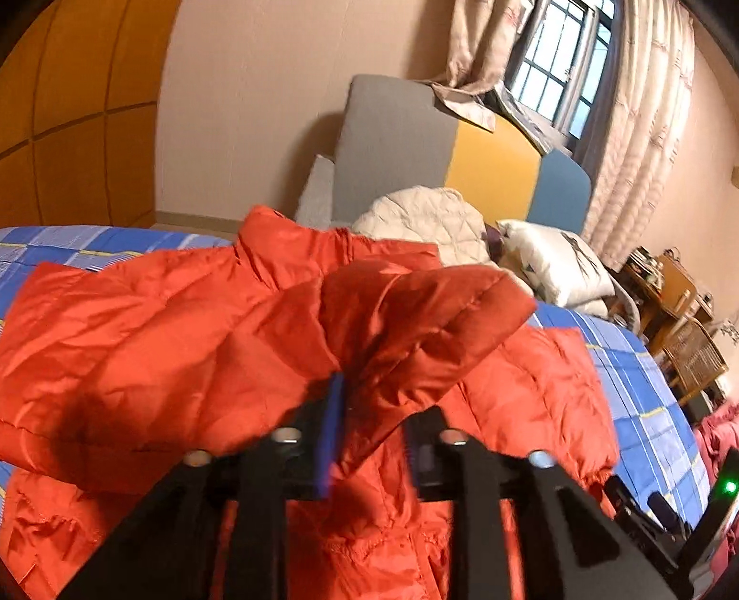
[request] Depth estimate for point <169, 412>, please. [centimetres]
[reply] That's 12.3cm.
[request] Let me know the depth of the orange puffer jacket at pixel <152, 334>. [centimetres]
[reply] About 15.4cm from the camera.
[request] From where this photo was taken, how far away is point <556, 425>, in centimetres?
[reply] About 17.5cm from the camera.
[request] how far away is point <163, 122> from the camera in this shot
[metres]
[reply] Point <163, 122> sits about 0.991m away.
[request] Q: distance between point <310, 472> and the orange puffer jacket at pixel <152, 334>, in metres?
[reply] The distance is about 0.158m.
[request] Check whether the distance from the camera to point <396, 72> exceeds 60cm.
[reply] yep
